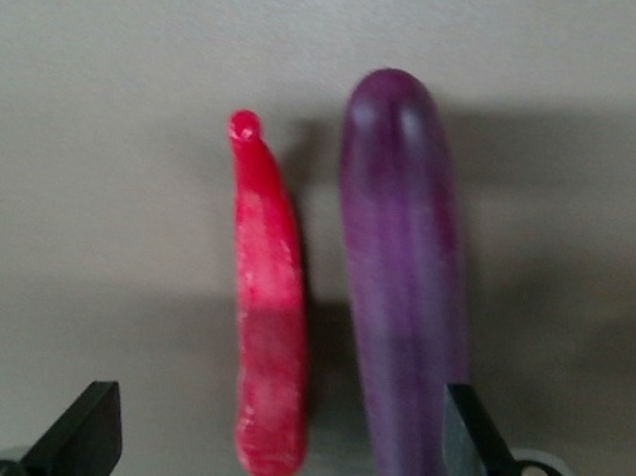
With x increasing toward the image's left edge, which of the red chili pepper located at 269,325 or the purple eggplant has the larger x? The red chili pepper.
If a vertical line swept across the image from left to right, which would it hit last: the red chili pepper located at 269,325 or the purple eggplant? The purple eggplant.
